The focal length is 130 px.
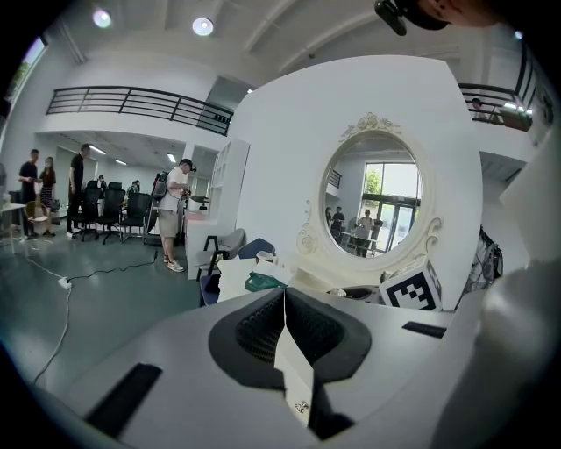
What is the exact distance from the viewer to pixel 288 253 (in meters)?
0.739

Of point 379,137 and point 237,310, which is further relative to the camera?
point 379,137

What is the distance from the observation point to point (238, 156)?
1559mm

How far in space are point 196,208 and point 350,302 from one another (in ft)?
9.389

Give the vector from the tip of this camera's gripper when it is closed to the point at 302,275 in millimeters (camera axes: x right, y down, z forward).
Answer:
(89, 190, 477)

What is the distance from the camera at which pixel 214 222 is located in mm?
1574

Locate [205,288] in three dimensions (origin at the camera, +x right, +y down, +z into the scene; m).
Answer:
(-0.559, 0.472, 0.834)

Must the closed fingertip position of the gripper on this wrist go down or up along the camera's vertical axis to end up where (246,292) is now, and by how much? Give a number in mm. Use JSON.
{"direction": "down", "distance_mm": 206}

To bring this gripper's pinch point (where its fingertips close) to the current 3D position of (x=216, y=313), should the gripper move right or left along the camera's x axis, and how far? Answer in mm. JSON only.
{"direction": "left", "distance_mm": 47}

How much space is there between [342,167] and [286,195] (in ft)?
1.409

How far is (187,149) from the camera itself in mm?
2521

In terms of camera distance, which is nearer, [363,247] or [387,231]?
[387,231]

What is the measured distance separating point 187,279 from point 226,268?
4.221 ft

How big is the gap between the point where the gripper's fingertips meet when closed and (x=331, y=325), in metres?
0.054

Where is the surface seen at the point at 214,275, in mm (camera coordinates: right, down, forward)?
(-565, 436, 993)

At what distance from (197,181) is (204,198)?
141.8 centimetres

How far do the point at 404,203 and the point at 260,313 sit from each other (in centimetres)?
58.4

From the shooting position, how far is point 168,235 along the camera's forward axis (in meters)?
1.442

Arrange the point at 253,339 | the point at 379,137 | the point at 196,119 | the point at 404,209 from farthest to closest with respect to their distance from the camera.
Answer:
the point at 196,119 > the point at 379,137 > the point at 404,209 > the point at 253,339

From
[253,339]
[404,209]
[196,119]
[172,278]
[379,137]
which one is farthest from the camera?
[196,119]

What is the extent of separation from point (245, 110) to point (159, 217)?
254.8 cm

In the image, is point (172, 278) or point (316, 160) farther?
point (172, 278)

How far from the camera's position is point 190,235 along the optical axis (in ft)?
4.353

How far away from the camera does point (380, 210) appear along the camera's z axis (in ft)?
1.522

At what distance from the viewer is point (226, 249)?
4.459 ft

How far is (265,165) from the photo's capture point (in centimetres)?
121.2

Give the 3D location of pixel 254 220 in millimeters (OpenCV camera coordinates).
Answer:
(-265, -30, 1260)
